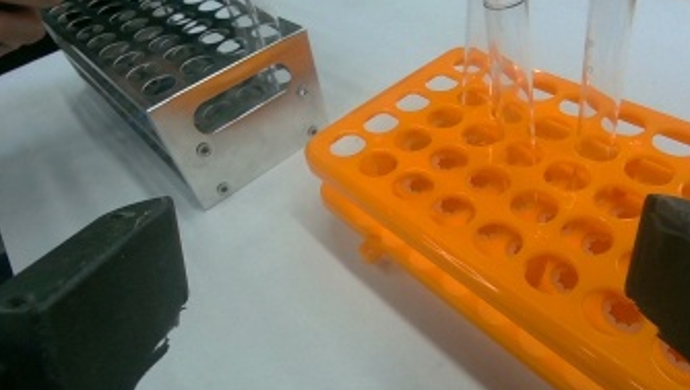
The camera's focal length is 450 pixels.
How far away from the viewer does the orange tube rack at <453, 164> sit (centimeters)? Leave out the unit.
20.6
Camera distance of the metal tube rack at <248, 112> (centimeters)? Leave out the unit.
26.8
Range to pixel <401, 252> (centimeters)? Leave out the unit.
19.7
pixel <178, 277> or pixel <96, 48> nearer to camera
pixel <178, 277>
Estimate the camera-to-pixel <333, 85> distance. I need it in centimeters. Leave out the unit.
35.4
